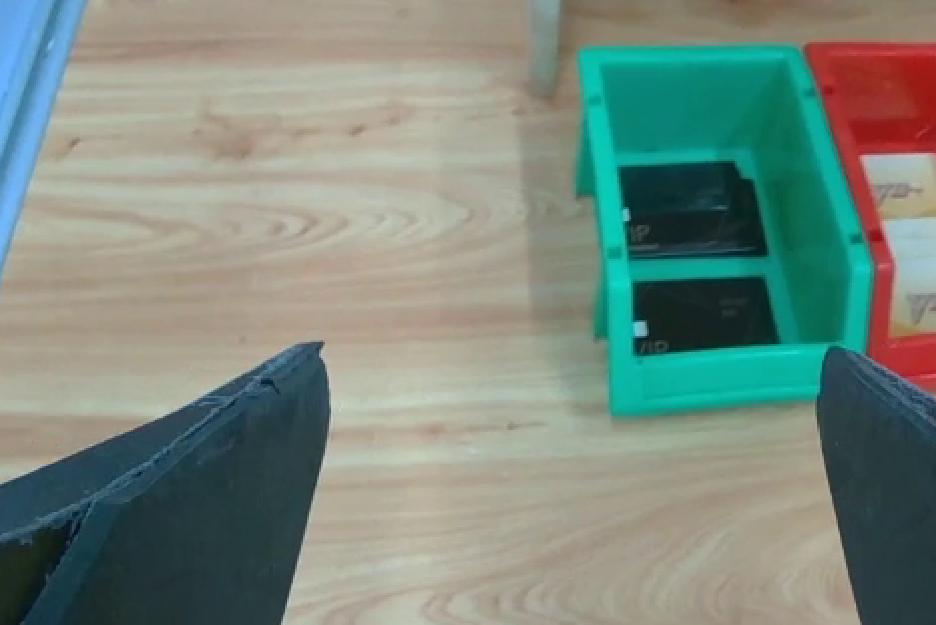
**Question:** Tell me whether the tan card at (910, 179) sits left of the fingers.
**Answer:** No

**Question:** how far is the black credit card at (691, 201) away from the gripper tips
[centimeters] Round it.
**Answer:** About 35 cm

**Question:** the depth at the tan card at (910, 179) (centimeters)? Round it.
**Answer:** About 51 cm

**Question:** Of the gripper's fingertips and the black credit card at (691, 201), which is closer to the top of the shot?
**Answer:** The black credit card at (691, 201)

